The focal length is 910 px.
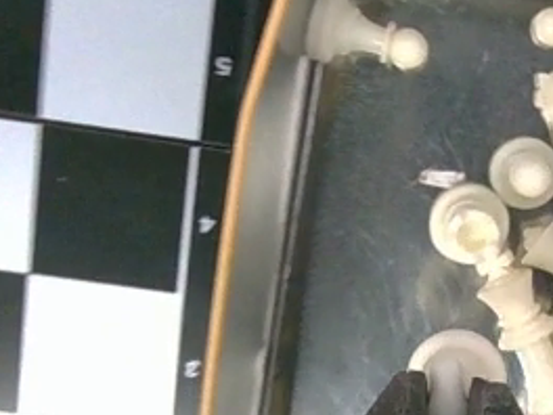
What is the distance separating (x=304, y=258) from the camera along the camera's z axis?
21.4 centimetres

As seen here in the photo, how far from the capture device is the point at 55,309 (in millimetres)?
210

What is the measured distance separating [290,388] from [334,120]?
0.063 m

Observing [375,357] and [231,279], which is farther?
[375,357]

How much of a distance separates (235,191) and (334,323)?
6.0 cm

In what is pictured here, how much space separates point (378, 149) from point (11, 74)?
0.077m

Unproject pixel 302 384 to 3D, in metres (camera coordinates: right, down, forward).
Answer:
(0.006, 0.042, 0.216)

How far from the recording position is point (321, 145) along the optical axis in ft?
0.692

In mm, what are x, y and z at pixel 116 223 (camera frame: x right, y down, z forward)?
(-33, 4, 206)

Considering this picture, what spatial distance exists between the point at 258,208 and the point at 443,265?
0.148 ft

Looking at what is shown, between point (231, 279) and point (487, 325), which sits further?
point (487, 325)

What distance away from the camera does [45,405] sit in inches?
8.35

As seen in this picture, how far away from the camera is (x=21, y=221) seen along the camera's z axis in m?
0.209

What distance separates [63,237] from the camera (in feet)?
0.683

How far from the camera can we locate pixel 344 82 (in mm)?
209

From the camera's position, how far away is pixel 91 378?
0.688 ft

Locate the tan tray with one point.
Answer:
[250,206]
